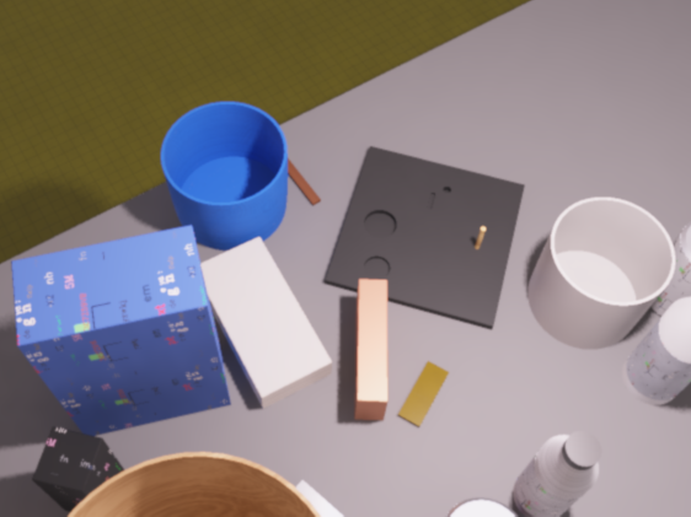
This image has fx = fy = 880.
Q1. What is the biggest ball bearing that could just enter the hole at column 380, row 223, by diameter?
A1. 3.8 cm.

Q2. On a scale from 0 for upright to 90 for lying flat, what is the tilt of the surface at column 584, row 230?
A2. 0 deg.

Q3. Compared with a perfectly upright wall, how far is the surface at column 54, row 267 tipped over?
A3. 90 deg.

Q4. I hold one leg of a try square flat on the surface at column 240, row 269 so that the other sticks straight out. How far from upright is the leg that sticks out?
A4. 0 deg.

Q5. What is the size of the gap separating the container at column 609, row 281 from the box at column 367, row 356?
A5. 16.2 cm.

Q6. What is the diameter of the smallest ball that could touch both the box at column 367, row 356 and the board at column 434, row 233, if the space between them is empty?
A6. 0.4 cm.

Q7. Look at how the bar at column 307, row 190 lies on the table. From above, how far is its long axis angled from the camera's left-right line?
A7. 55 deg.

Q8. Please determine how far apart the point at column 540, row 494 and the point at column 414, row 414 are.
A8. 16.0 cm.

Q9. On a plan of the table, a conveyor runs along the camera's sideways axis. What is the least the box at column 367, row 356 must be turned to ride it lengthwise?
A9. 89 deg.

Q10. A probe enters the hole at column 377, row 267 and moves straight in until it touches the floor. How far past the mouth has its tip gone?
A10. 0.5 cm.

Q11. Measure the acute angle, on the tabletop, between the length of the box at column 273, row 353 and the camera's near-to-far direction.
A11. 33 deg.

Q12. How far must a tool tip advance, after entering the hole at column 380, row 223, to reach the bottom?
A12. 0.8 cm.

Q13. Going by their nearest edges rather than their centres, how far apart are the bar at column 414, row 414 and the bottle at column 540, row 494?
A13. 10.8 cm.

